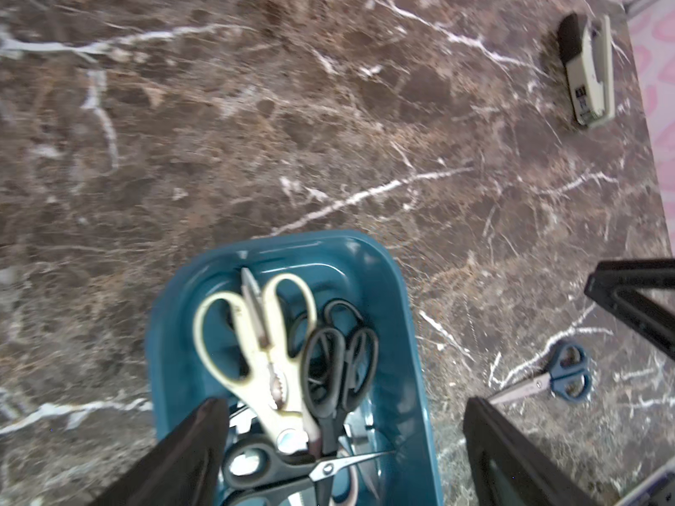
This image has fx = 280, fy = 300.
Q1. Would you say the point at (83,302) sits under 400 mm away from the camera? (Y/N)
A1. Y

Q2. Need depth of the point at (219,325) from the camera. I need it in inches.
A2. 8.7 in

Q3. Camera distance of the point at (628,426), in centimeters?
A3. 38.7 cm

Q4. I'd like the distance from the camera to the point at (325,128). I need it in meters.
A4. 0.271 m

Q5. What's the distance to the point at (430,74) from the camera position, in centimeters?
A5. 32.3 cm

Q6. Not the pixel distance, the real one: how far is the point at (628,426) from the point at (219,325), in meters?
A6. 0.553 m

